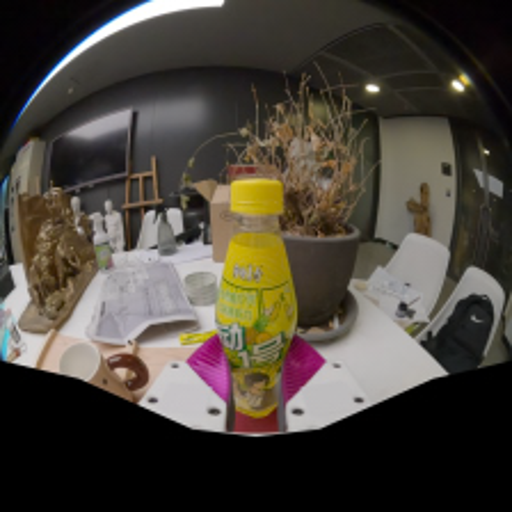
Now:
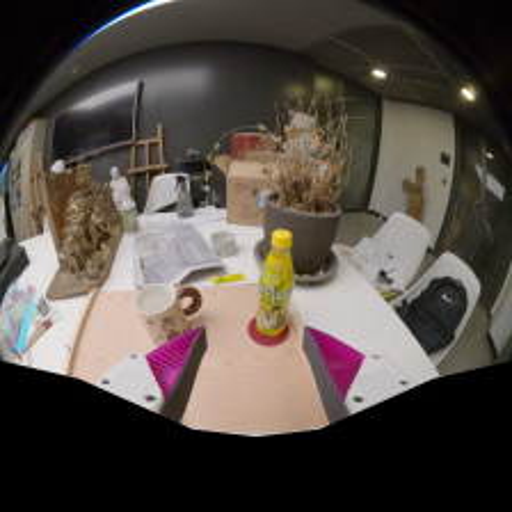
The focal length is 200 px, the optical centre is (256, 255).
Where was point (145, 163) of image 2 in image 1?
[139, 198]
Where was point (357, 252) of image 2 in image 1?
[371, 285]
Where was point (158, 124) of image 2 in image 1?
[152, 157]
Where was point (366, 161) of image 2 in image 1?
[368, 186]
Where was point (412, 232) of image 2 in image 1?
[430, 252]
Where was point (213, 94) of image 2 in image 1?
[207, 125]
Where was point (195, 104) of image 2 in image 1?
[189, 135]
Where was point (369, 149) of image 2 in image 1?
[370, 174]
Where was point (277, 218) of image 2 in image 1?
hidden
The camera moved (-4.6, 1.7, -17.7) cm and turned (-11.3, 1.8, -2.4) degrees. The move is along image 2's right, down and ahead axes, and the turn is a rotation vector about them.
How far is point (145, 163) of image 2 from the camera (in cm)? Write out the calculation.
Same point in image 1: (139, 198)
Lens distortion: too large to triangulate
Depth ~ 198.0 cm
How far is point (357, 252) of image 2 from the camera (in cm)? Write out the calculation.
Same point in image 1: (371, 285)
Lens distortion: too large to triangulate
Depth ~ 127.2 cm
